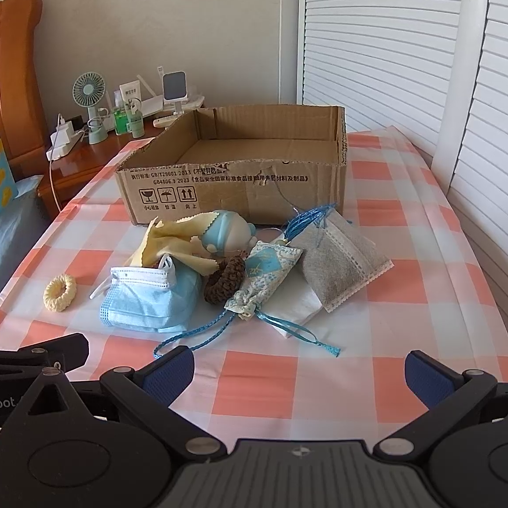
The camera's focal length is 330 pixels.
[request] Tell me which way the blue face mask should move sideways to be centred in the frame.
[reply] Right
[request] Would you say the grey pouch is wider than 6 in? True or false?
[reply] False
[request] In comparison with the cardboard box near 227,142, is the grey pouch positioned left or right in the photo?
[reply] Right
[request] Which way, up or down in the image, would the dark brown scrunchie have to slide to end up at the cardboard box near 227,142?
[reply] Up
[request] When the cardboard box near 227,142 is the comparison point, does the grey pouch sit farther from the camera or closer to it?
[reply] Closer
[request] From the viewpoint of the camera, is the grey pouch to the right or left of the dark brown scrunchie?
[reply] Right
[request] Seen from the camera, does the cardboard box near 227,142 appear farther or closer than the dark brown scrunchie?
[reply] Farther
[request] The cardboard box near 227,142 stays put while the blue face mask is moved to it. Is that move closer to the camera or farther from the camera?
[reply] Farther
